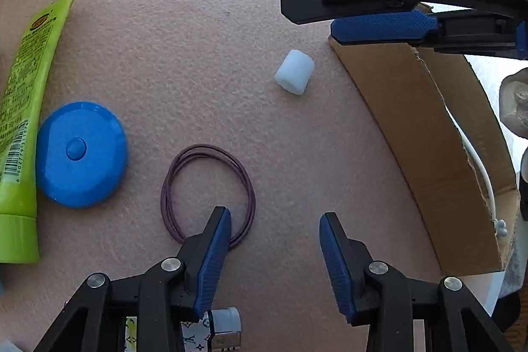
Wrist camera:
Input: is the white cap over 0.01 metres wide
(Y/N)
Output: Y.
